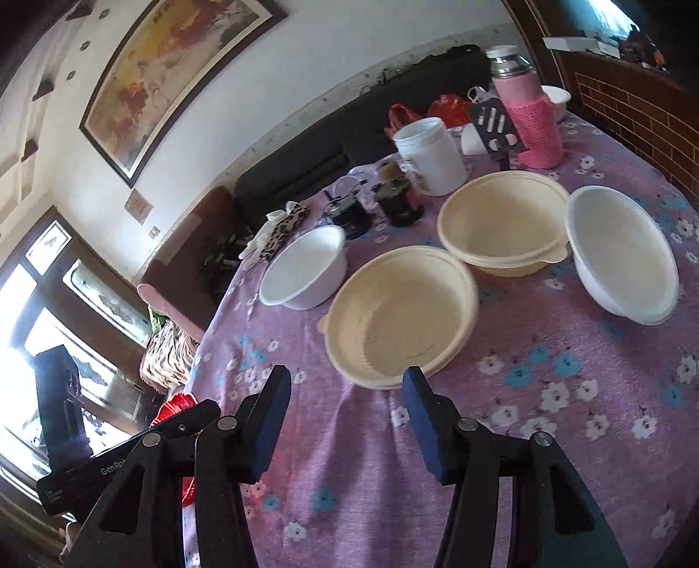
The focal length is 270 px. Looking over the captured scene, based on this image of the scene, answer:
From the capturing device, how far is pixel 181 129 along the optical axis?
4.502ft

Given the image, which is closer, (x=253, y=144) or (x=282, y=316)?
(x=282, y=316)

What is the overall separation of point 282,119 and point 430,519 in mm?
1876

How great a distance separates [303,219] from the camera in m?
0.62

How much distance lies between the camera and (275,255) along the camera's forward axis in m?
0.59

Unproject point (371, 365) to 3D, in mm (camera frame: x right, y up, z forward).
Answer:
(26, -63, 262)

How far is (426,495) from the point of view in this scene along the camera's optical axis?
0.16m

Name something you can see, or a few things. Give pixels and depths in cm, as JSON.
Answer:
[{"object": "white bowl", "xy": [304, 271], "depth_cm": 43.6}]

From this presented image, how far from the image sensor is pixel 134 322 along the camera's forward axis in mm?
2551

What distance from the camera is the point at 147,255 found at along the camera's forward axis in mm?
2350

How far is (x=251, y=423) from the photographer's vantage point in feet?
0.26

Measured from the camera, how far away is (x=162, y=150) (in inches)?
58.32

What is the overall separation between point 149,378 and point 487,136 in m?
2.93

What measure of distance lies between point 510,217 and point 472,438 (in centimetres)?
28.1

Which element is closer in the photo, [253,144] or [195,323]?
[195,323]

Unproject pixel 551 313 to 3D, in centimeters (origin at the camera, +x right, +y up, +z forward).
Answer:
(18.0, -1.1, 18.4)

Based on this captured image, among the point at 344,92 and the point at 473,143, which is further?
the point at 344,92

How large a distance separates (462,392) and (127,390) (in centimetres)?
343.5
